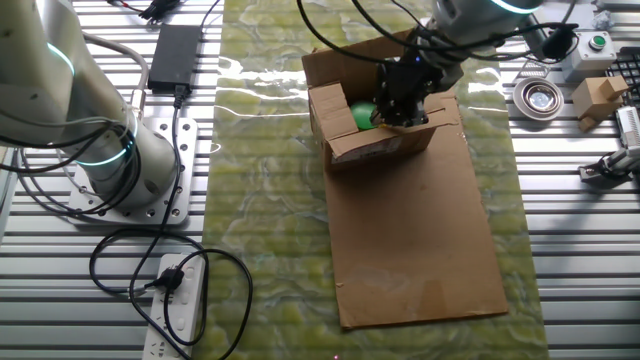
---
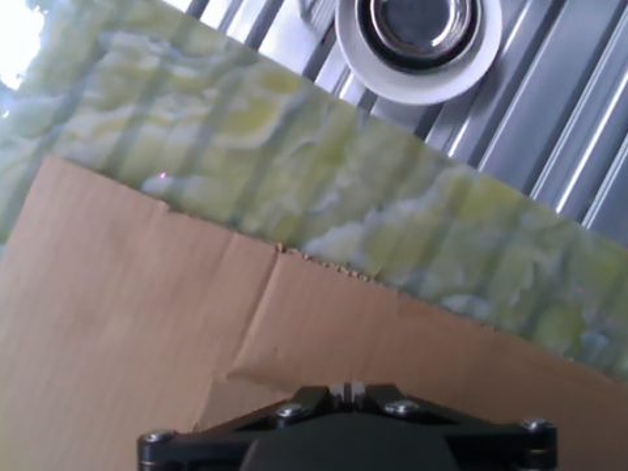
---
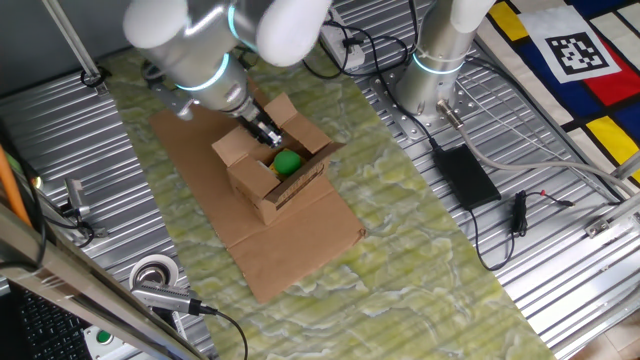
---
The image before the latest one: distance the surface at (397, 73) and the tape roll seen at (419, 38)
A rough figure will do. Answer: About 28mm.
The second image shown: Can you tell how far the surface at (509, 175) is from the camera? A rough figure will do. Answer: About 397mm.
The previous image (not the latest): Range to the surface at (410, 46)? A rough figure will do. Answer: About 385mm.
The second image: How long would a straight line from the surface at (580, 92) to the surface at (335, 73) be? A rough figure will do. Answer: About 165mm.
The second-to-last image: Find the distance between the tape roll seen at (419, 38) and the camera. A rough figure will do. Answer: About 385mm.
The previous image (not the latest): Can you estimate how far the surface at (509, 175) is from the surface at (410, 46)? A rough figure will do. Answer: About 110mm.
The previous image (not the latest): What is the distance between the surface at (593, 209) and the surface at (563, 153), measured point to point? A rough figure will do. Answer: About 44mm.
